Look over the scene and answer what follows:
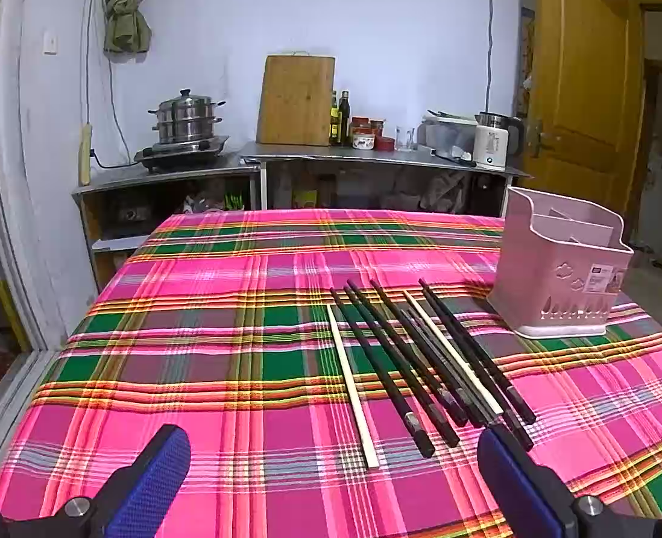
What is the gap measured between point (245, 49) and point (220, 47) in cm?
11.5

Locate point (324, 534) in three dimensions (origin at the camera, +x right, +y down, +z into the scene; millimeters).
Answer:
(-4, 147, 169)

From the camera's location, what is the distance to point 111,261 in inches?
55.34

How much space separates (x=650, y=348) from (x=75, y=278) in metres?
1.67

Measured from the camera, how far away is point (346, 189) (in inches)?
67.33

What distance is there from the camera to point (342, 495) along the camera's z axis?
7.63 inches

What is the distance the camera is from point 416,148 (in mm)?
1741

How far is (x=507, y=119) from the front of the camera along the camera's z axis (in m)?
1.33

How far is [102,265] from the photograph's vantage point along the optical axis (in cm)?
136.1

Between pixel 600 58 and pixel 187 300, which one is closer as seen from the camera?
pixel 187 300

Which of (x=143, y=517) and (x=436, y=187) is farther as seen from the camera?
(x=436, y=187)

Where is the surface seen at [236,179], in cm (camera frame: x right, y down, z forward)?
(-35.4, -34.4, 134.3)

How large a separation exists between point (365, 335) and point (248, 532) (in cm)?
21.7

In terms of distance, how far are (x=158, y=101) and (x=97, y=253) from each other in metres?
0.78

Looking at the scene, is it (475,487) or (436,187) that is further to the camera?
(436,187)

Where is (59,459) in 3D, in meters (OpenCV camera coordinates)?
(-0.199, 0.128, 0.188)

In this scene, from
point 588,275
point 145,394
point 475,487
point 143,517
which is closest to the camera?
point 143,517

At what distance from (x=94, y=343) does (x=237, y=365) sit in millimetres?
158

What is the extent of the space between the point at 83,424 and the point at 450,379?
30.1 cm

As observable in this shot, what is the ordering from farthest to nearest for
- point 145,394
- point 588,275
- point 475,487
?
1. point 588,275
2. point 145,394
3. point 475,487

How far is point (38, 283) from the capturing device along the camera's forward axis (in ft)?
3.33

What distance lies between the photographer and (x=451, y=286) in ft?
1.46

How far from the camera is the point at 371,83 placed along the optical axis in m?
1.63
